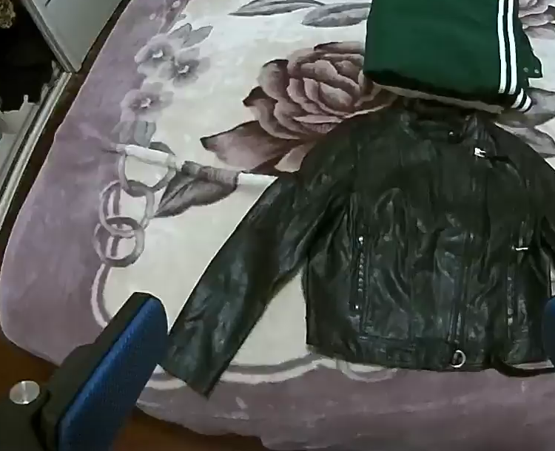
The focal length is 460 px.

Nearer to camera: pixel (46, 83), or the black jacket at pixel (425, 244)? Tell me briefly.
I'd say the black jacket at pixel (425, 244).
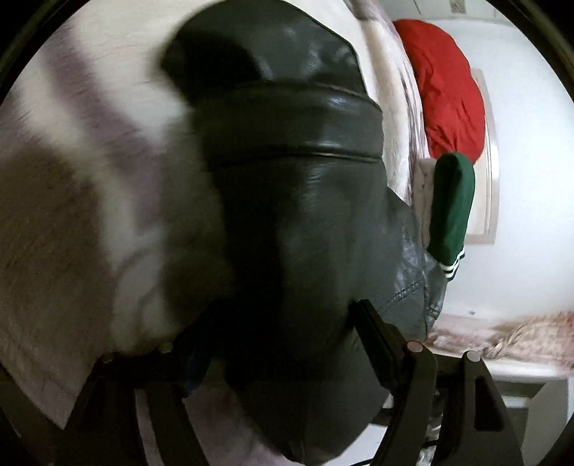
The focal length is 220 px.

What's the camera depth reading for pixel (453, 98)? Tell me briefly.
0.718 metres.
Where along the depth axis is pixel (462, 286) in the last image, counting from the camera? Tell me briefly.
Depth: 1.544 metres.
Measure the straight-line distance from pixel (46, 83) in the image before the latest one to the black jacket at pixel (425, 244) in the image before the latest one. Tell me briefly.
roughly 1.864 metres
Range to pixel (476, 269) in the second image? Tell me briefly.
I'd estimate 1.419 metres.
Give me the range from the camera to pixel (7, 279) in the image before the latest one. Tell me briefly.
It's 0.982 metres away.
